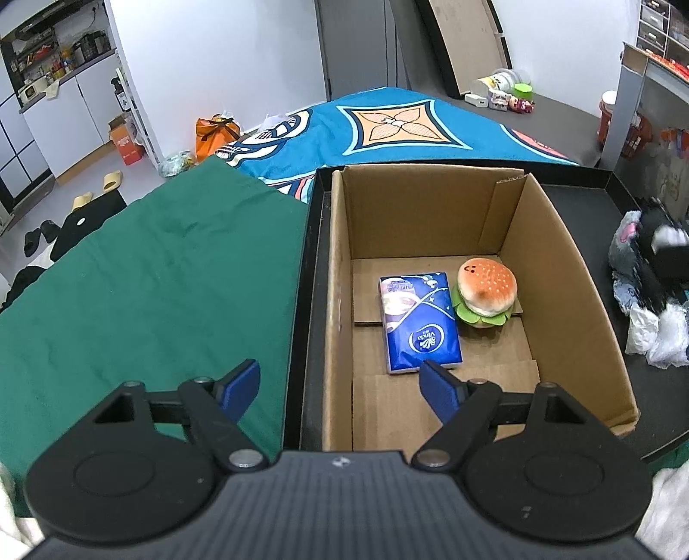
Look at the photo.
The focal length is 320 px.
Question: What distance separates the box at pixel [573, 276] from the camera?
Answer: 16.0cm.

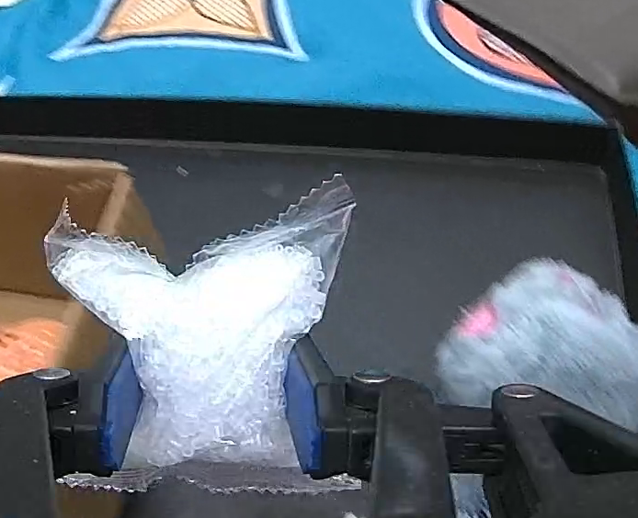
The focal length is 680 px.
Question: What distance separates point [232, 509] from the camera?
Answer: 26.8cm.

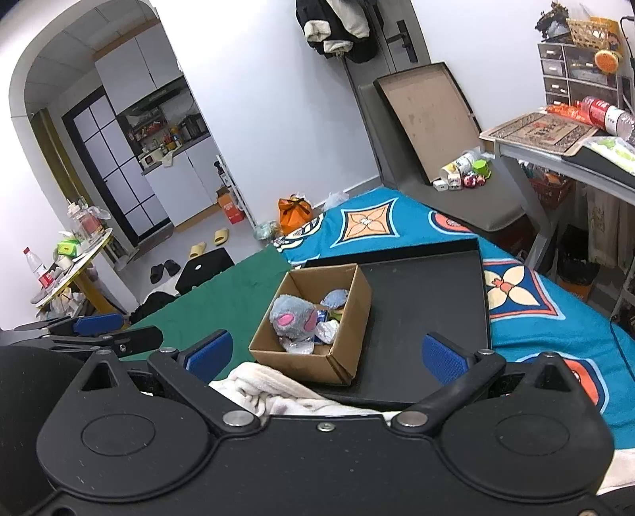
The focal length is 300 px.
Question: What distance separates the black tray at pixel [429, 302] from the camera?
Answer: 52.6cm.

